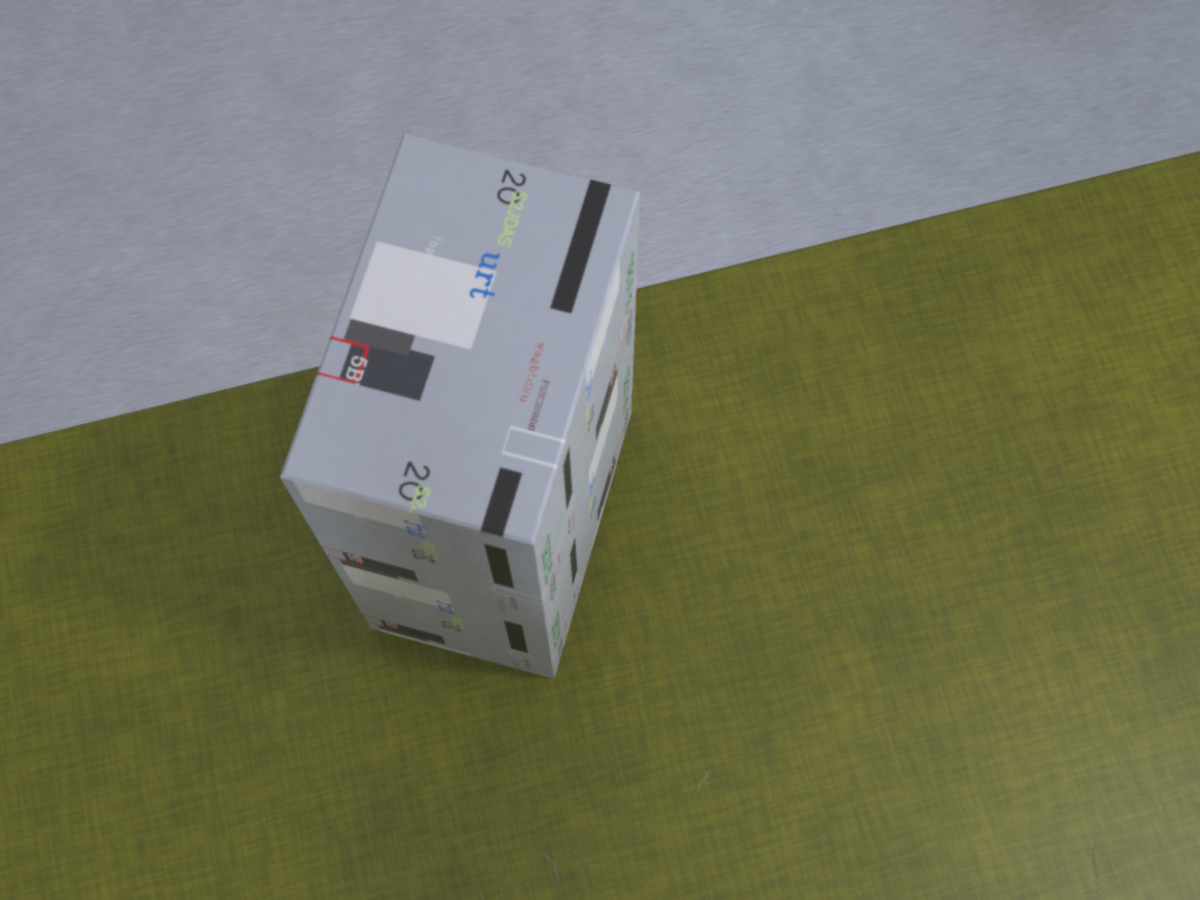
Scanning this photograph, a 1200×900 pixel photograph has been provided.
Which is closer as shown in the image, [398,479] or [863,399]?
[398,479]

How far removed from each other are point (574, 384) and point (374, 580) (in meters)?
0.103

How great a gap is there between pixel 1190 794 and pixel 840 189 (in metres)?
1.181

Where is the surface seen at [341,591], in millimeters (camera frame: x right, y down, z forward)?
(-82, 45, 526)

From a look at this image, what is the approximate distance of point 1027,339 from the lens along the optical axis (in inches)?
21.80

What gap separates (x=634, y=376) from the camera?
55.0cm

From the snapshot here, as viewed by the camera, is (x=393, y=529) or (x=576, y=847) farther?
(x=576, y=847)

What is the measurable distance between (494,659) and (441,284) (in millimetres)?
161

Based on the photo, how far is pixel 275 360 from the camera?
1.570 m

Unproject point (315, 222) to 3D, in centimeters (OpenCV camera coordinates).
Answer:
(-27.9, -22.3, 161.7)

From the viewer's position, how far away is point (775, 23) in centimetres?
168.9

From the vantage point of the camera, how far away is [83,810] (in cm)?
50.4

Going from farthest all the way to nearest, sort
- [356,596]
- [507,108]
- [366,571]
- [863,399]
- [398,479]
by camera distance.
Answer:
[507,108] → [863,399] → [356,596] → [366,571] → [398,479]

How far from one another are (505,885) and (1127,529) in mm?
228

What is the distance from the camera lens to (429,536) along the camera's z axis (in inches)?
15.31

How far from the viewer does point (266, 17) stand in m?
1.694

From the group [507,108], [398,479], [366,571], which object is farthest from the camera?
[507,108]

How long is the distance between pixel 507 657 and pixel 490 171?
16.7 centimetres

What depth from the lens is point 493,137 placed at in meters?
1.647

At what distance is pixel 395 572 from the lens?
43.5 cm

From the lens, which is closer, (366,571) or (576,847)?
(366,571)

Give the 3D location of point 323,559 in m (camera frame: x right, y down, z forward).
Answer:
(-0.089, 0.035, 0.530)

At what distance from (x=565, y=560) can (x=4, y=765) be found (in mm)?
195
